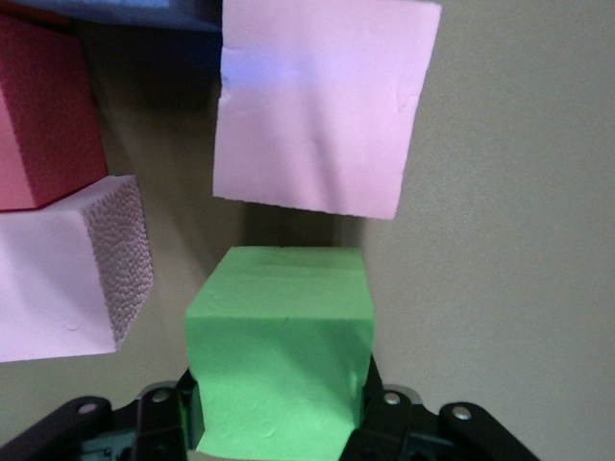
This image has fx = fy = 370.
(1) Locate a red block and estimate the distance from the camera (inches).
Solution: [43, 116], 5.2 in
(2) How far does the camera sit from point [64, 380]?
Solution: 9.1 in
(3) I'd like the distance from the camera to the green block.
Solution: 4.4 in
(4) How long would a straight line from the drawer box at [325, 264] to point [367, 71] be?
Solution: I can't see the drawer box here.
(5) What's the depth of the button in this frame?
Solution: This image doesn't seem to have a button in it.
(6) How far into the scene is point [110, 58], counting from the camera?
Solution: 6.3 in
